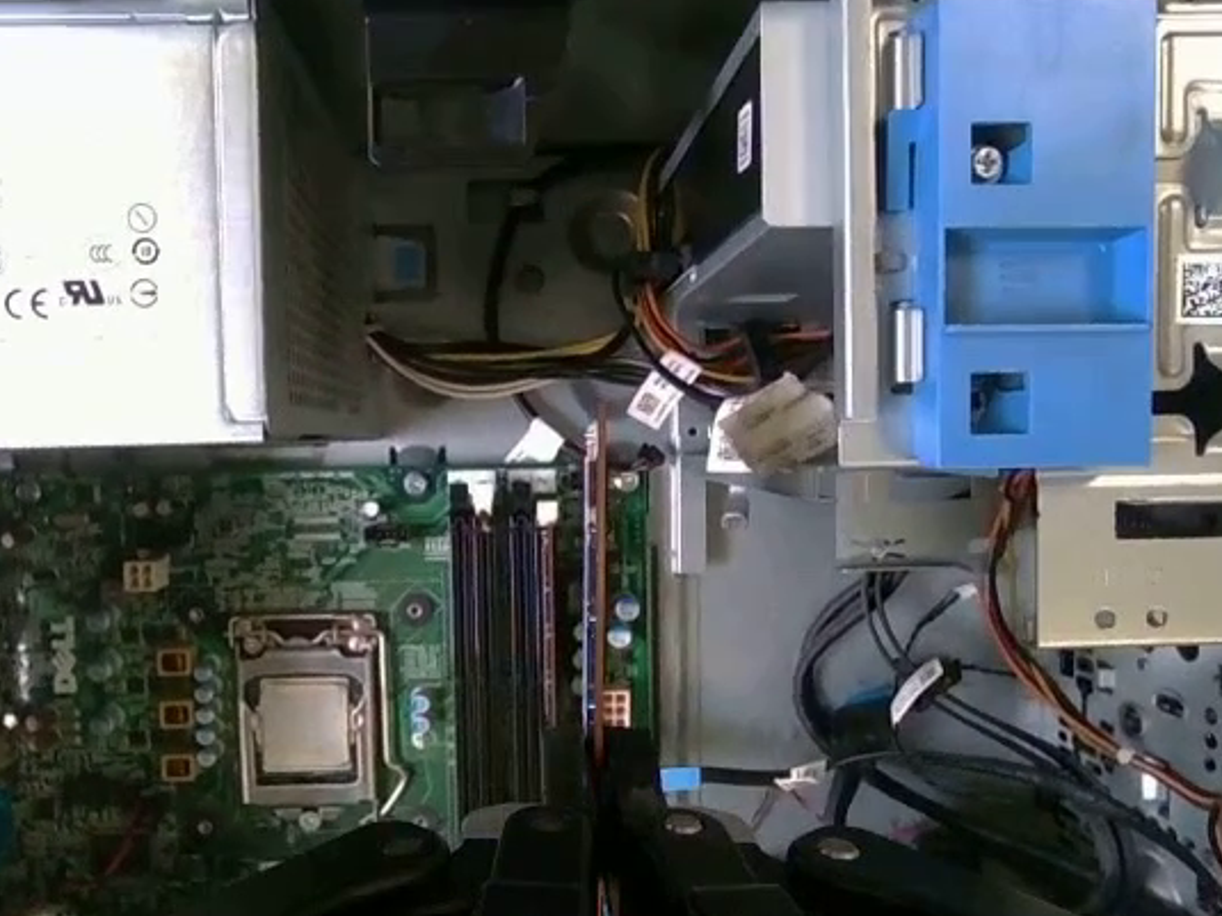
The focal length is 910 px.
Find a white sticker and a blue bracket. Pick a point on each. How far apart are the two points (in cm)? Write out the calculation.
White sticker: at (1214, 288), depth ≈ 16.4 cm
Blue bracket: at (1024, 225), depth ≈ 15.5 cm
Difference across the image ≈ 4.1 cm
Depth difference = 16.4 - 15.5 = 0.9 cm
Total distance = sqrt(difference across the image^2 + depth difference^2) = sqrt(4.1^2 + 0.9^2) = 4.2 cm
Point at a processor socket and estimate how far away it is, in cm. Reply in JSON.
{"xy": [307, 729], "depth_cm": 30.7}
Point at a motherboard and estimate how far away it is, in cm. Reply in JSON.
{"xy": [135, 613], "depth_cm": 30.8}
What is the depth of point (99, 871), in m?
0.313
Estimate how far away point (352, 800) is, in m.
0.310
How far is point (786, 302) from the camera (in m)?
0.257
